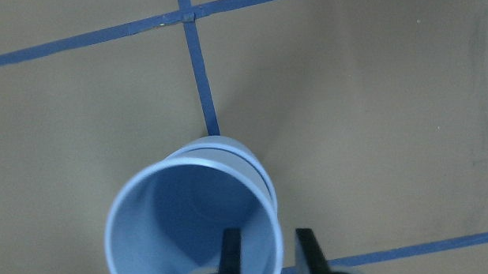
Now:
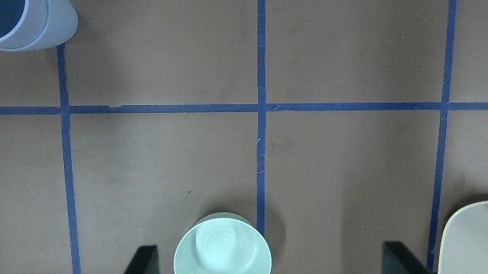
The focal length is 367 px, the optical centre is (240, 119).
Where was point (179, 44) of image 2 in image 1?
[395, 166]
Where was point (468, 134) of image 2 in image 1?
out of view
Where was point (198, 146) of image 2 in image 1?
out of view
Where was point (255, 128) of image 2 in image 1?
out of view
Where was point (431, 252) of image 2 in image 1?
out of view
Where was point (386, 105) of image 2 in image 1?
out of view
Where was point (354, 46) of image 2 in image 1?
out of view
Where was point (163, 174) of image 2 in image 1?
out of view
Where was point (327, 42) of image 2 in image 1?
out of view
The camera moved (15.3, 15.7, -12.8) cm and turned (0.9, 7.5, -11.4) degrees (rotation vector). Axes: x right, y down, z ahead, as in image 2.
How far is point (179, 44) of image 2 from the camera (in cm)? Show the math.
Same point in image 1: (395, 166)
Lens distortion: small
Without the rotation = (395, 166) rotated by (-0.9, -7.5, 11.4) degrees = (330, 194)
Disparity in x = 330 - 179 = 151 px
Pixels from centre = 330 - 240 = 90 px
Depth = (focal length * move right - pixels from centre * move ahead) / disparity = (367 * 15.3 - 90 * (-12.8)) / 151 = (5615.1 - (-1152)) / 151 = 6767.1 / 151 = 44.8 cm
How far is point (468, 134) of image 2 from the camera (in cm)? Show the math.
Same point in image 1: out of view, so can't triangulate
Estimated depth: about 48.2 cm
